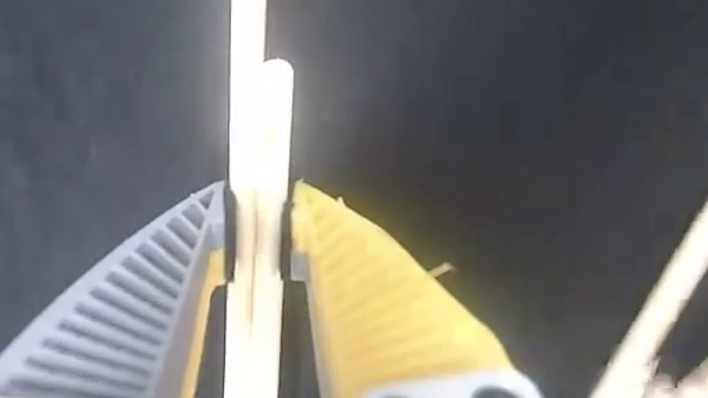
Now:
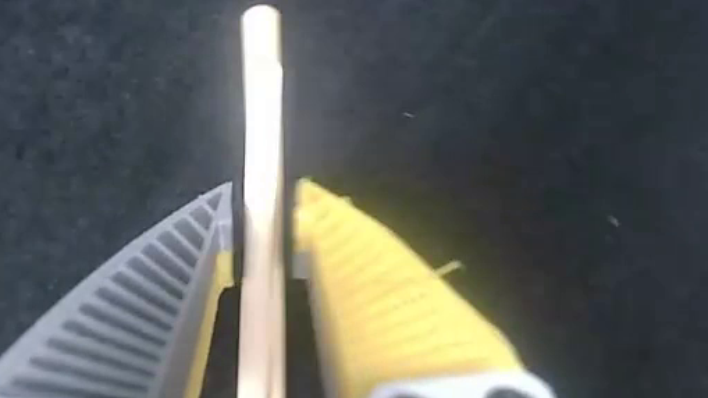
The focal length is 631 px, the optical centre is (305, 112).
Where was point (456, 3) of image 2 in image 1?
out of view
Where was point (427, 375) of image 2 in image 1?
on the gripper
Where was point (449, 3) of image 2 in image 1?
out of view
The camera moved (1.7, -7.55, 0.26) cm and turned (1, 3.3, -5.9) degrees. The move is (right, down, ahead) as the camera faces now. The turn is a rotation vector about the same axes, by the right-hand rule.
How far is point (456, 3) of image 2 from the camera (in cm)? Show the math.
In image 1: out of view, so can't triangulate
Estimated depth: about 13.2 cm
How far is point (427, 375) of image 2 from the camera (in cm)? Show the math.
In image 1: it moves with the camera, so can't triangulate
Estimated depth: about 8.3 cm
